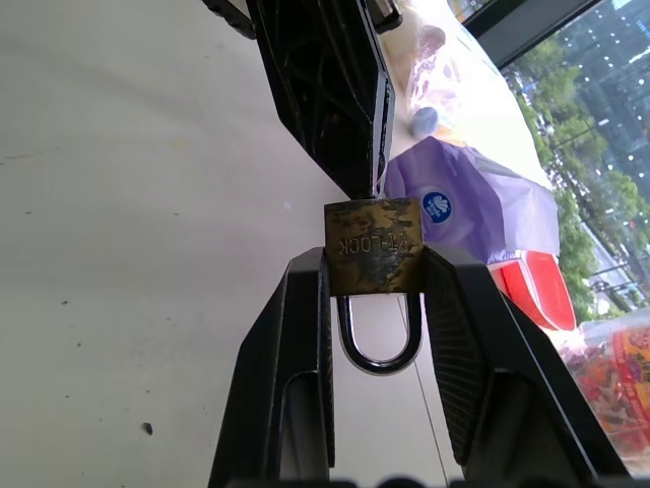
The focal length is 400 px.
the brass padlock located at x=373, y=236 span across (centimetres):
2
